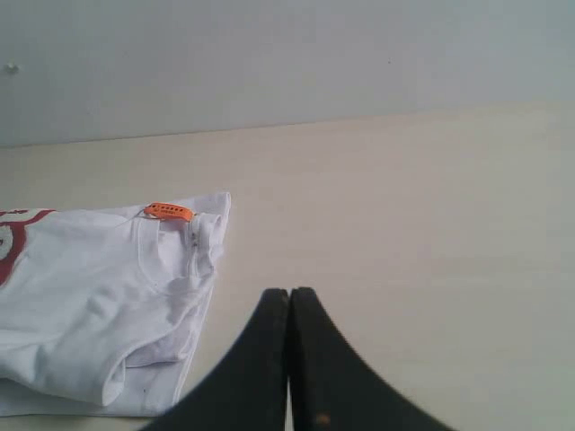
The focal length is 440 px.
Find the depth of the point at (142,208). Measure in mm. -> Approximately 512 millimetres.
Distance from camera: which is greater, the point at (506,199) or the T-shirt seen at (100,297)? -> The point at (506,199).
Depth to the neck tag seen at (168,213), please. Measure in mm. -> Approximately 449 millimetres.
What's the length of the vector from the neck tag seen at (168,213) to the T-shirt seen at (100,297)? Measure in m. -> Approximately 0.109 metres.
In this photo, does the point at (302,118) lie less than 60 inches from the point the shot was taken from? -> Yes.
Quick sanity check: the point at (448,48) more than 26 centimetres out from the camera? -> Yes.
